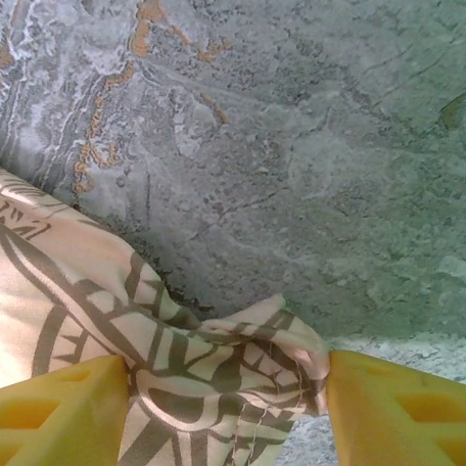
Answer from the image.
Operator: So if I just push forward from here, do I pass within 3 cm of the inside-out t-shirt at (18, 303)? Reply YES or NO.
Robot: NO
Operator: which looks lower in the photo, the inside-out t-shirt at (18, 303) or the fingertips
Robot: The fingertips
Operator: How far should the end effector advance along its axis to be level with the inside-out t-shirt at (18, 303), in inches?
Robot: Approximately 0.3 in
